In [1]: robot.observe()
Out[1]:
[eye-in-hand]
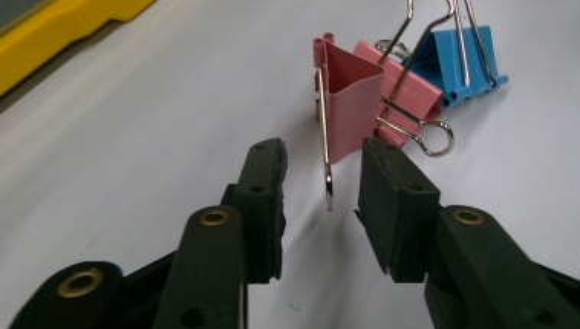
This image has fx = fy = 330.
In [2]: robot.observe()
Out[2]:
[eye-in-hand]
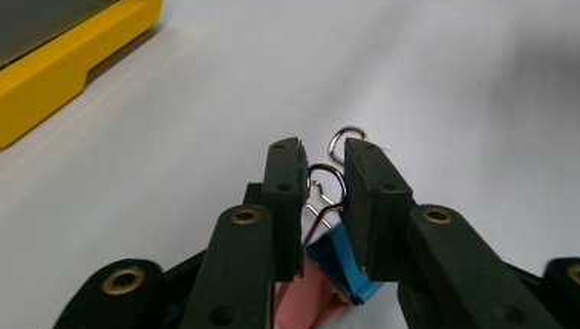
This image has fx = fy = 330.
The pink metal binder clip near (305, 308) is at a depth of 3.9 inches.
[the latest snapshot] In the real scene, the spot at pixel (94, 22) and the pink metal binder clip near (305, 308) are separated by 7.6 inches, point to point.
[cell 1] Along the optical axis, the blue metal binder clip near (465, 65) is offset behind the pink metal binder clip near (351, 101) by 1.0 inches.
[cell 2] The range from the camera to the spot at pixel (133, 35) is 8.2 inches.
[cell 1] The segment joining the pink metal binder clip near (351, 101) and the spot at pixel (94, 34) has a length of 6.7 inches.
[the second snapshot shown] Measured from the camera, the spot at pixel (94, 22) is 7.5 inches away.
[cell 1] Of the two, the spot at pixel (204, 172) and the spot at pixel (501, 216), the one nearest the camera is the spot at pixel (501, 216).
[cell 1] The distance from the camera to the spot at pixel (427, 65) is 5.2 inches.
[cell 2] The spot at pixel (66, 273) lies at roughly 5.1 inches from the camera.
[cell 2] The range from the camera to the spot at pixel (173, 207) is 5.8 inches.
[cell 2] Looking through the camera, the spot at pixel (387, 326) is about 4.6 inches away.
